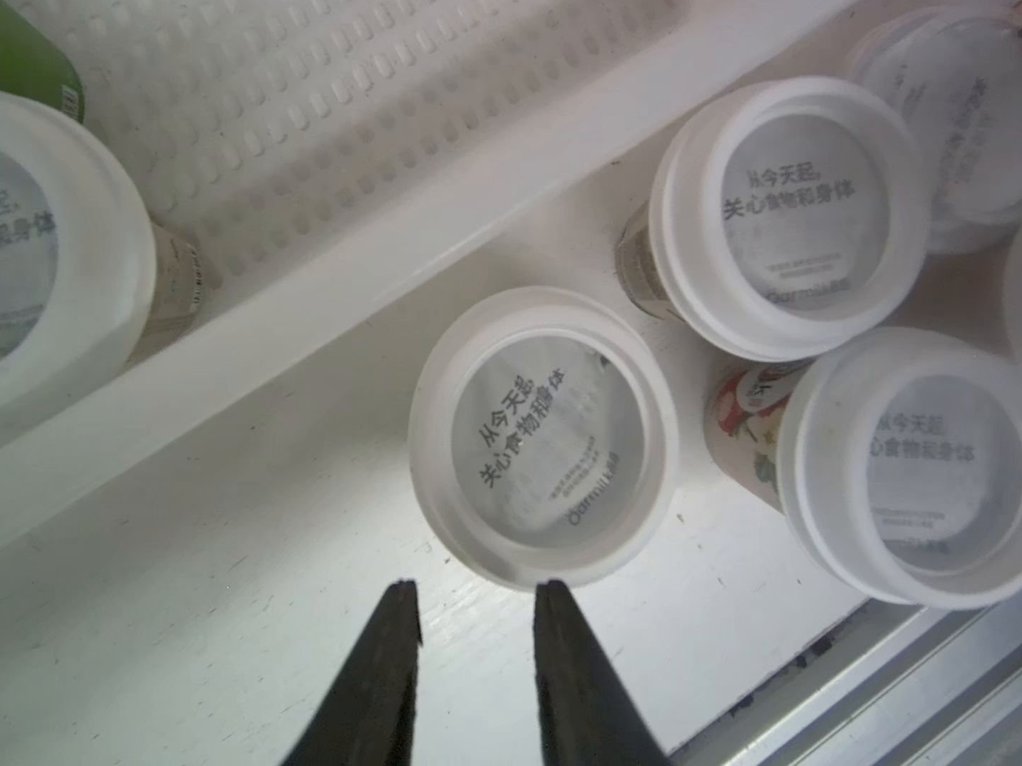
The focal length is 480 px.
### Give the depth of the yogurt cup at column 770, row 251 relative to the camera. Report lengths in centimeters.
Approximately 13.2 cm

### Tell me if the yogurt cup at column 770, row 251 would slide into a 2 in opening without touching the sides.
No

